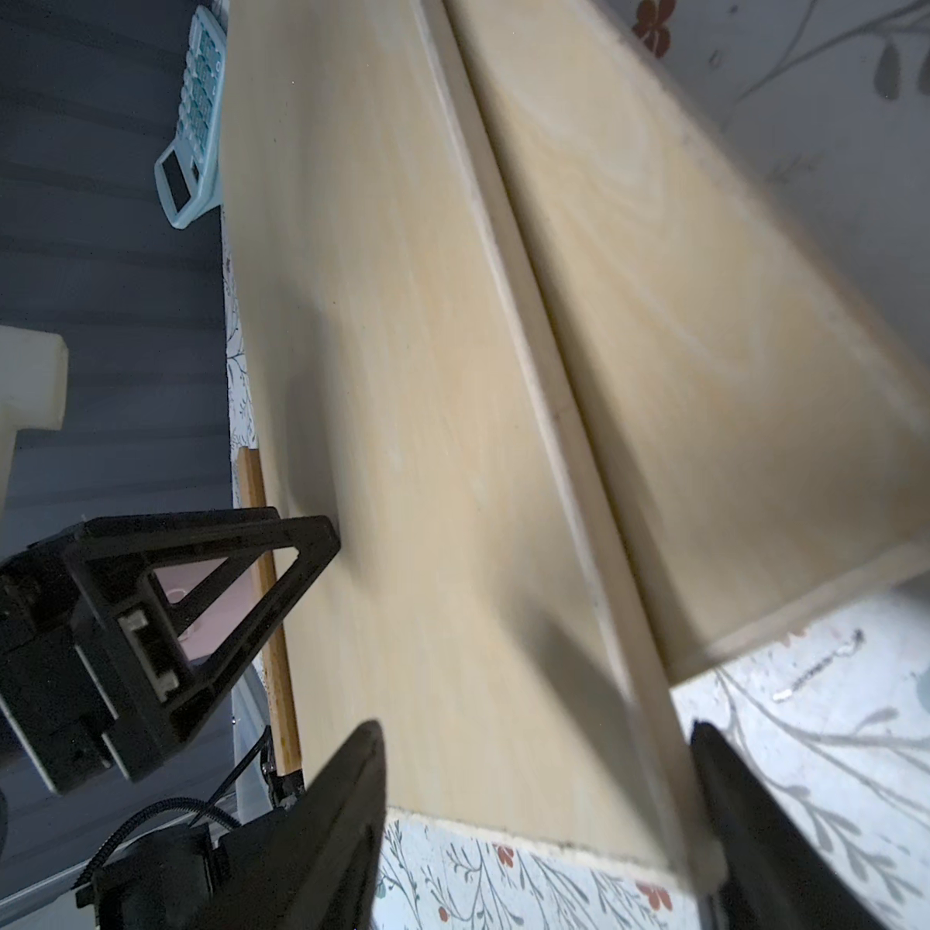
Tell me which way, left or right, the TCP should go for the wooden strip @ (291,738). left
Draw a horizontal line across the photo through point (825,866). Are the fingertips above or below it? above
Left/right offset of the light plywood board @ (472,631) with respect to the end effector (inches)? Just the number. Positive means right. -0.6
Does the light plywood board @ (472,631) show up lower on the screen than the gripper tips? no
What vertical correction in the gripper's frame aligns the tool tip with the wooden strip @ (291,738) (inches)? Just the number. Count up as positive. -6.8
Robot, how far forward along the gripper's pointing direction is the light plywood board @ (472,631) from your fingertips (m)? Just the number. 0.028
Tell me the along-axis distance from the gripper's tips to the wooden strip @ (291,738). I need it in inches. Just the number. 5.2
